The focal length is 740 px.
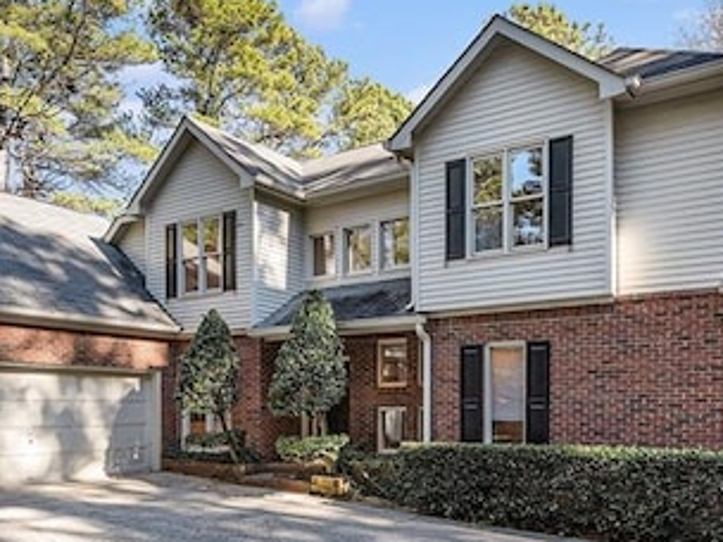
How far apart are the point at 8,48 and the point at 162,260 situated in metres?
10.2

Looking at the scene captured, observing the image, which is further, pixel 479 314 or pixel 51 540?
pixel 479 314

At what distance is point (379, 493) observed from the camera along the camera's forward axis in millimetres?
11353

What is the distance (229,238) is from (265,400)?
331 centimetres

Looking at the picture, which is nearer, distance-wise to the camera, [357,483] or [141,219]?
[357,483]

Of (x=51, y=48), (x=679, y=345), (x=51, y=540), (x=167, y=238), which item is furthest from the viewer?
(x=51, y=48)

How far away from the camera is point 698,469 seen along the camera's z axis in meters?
8.00

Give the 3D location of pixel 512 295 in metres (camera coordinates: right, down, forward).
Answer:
(2.29, 0.38, 11.20)

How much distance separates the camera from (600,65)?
420 inches

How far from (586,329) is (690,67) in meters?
3.83

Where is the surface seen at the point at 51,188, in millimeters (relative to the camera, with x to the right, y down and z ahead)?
(-10124, -2665, 24510)

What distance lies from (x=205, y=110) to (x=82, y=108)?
3.83 meters

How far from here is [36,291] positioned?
1356cm

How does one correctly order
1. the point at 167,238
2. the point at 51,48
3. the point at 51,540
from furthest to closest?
1. the point at 51,48
2. the point at 167,238
3. the point at 51,540

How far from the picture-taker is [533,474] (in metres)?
9.21

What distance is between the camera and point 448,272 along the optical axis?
1195 centimetres

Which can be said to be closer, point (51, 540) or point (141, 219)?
point (51, 540)

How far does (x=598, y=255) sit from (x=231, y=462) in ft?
24.8

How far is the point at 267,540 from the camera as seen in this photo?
27.3ft

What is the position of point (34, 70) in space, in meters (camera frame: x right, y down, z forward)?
(-9.43, -5.79, 21.76)

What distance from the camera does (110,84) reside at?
2384 centimetres

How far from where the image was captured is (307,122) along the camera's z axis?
83.6 ft

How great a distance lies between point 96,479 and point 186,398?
217 centimetres
